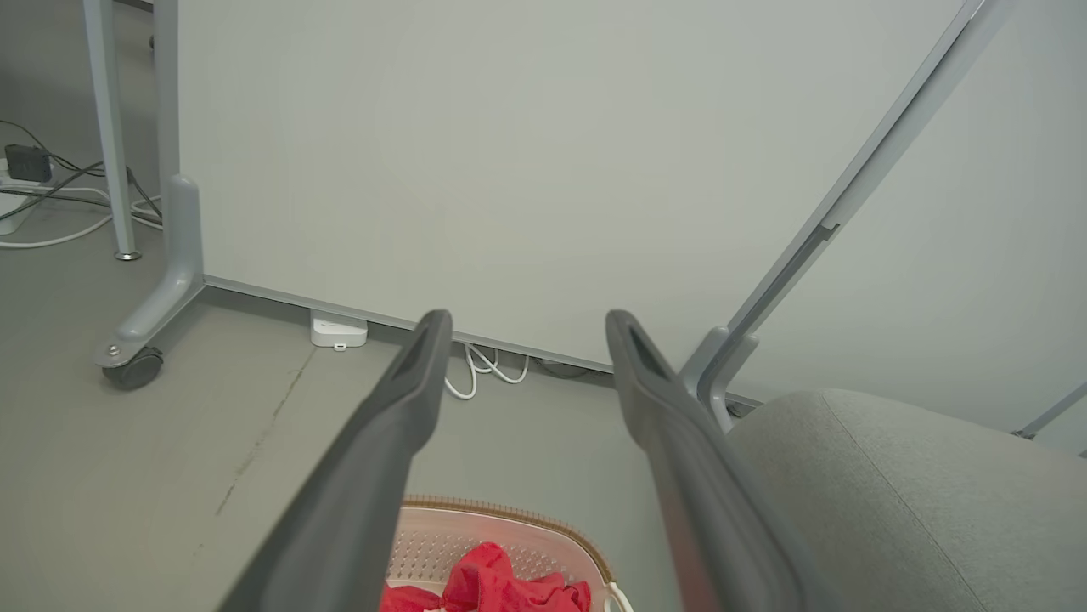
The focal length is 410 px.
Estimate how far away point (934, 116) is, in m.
0.637
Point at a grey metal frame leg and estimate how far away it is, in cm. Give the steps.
Position in the image: (179, 287)
Endpoints: (131, 360), (199, 204)
Apparent size = sqrt((199 - 131)**2 + (360 - 204)**2) = 170 px
Actual size ~ 24.2 cm
Depth = focal length * actual size / apparent size = 410 * 24.2 / 170 = 58.4 cm
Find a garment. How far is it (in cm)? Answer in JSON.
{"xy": [485, 589], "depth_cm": 35.8}
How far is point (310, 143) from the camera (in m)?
0.580
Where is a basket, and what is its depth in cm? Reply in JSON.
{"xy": [447, 525], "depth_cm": 45.0}
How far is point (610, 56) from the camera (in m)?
0.556
